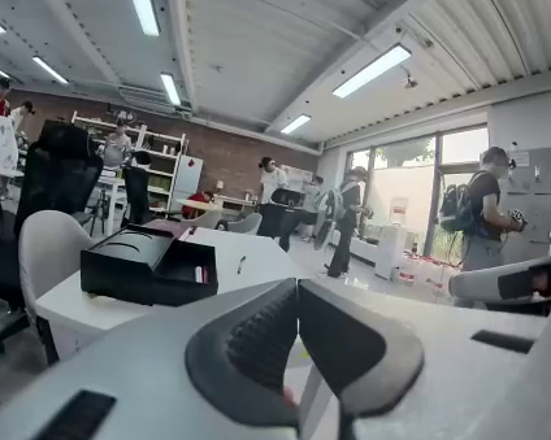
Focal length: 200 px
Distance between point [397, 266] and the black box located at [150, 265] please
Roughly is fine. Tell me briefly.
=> ~3.3 metres
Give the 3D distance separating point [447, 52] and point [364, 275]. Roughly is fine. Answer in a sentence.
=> I'd say 3.2 metres.
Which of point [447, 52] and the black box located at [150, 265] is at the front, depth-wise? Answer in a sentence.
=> It looks like the black box located at [150, 265] is nearer.
